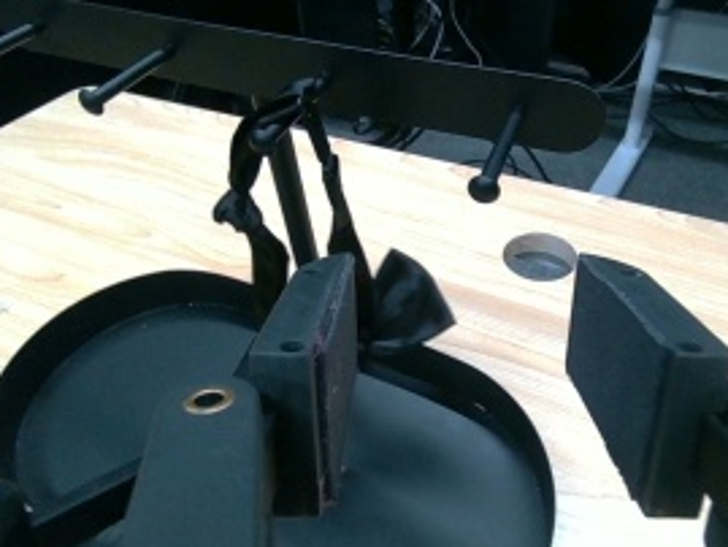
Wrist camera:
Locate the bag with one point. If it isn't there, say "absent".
absent
Point to the rack. If it isn't there, say "absent".
x=290, y=66
How far is the tray @ x=112, y=431 from me, looking through this camera? If it isn't there, say "absent".
About 32.5 centimetres.
Point to a black ribbon. If it isn't there, say "absent".
x=410, y=301
